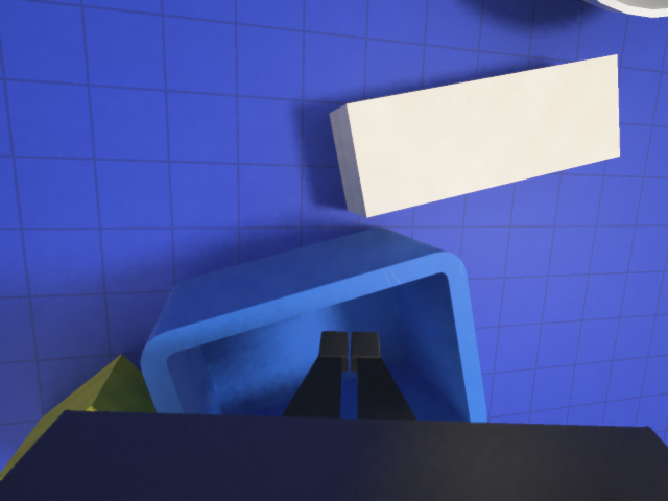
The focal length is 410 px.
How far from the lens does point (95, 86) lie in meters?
0.164

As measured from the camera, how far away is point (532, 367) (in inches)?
9.73

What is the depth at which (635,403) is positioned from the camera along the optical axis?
0.274 meters

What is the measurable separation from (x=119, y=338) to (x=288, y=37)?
0.506ft

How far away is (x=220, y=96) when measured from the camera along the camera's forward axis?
17.6 centimetres

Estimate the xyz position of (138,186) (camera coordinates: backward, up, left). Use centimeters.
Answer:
(-17.5, 2.8, 8.4)

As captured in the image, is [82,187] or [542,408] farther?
[542,408]

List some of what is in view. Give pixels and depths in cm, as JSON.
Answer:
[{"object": "block", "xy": [475, 135], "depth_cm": 17.7}, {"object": "bin", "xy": [288, 349], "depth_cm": 20.3}]

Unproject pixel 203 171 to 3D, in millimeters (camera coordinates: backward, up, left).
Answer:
(-180, 35, 58)

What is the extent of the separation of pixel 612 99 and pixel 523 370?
0.153m

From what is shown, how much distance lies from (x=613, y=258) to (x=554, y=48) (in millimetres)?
127

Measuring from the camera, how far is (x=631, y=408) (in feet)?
0.900

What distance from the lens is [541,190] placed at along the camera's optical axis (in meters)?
0.225

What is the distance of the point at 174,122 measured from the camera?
0.571ft

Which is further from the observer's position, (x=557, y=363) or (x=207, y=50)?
(x=557, y=363)

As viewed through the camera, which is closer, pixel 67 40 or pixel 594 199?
pixel 67 40

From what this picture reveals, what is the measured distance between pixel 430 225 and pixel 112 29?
0.165m

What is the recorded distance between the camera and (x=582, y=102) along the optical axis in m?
0.186
